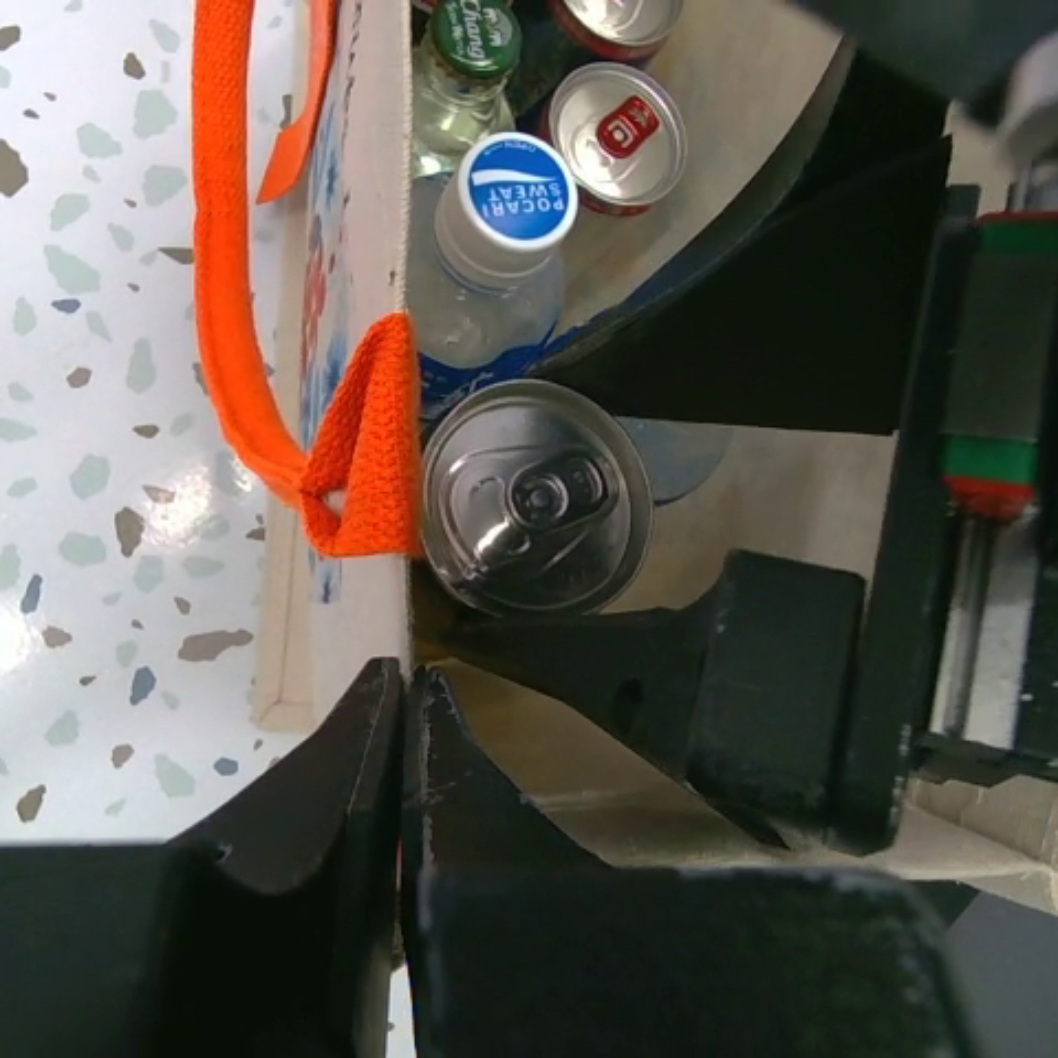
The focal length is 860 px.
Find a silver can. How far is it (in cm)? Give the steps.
Pixel: (613, 122)
Edge pixels: (577, 70), (658, 201)
Span in pixels = √((658 - 577)² + (201 - 70)²) = 154 px
True span ≈ 5.2 cm
Distance from the camera = focal length · true span / span in pixels = 860 · 5.2 / 154 = 29.0 cm
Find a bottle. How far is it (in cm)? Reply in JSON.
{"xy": [492, 221], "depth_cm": 19.8}
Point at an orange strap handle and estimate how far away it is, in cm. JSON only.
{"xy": [364, 457], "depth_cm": 13.8}
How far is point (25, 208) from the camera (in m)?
0.365
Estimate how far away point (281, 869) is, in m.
0.067
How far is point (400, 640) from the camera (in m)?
0.137
